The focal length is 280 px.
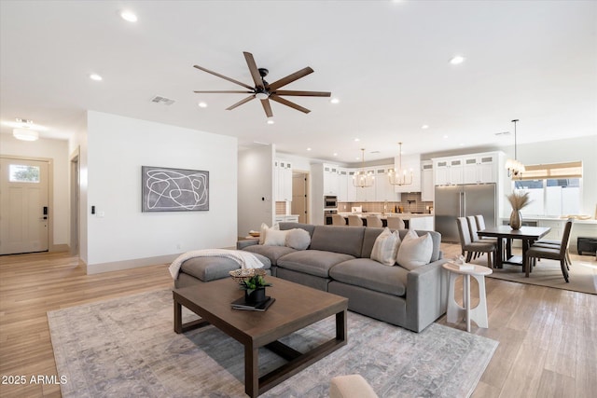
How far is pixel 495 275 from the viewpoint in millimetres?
4926

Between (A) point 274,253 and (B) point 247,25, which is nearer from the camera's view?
(B) point 247,25

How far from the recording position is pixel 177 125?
235 inches

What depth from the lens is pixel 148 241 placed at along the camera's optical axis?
5.66 meters

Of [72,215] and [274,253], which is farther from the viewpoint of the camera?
[72,215]

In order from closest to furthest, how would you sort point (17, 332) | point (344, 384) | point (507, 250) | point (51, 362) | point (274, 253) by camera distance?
point (344, 384) < point (51, 362) < point (17, 332) < point (274, 253) < point (507, 250)

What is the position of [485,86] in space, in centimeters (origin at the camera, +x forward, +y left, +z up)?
(388, -257, 155)

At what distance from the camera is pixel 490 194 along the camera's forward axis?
761 cm

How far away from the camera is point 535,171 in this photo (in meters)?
7.61

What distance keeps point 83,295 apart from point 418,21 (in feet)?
17.1

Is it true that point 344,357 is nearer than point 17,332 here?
Yes

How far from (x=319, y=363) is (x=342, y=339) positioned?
36cm

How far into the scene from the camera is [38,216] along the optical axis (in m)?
7.07

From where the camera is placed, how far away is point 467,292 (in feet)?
9.27

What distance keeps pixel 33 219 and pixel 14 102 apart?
12.3ft

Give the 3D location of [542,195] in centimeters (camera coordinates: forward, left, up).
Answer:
(761, -658, 10)

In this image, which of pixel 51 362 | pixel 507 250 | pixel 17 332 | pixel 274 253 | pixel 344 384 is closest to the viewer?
pixel 344 384

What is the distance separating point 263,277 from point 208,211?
4.25 meters

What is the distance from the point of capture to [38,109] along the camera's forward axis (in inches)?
193

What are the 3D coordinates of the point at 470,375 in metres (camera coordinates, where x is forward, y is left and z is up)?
(2.10, -1.28, -1.31)

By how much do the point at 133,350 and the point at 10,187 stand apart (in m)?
7.10

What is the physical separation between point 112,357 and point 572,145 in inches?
393

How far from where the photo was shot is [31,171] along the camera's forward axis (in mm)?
7000
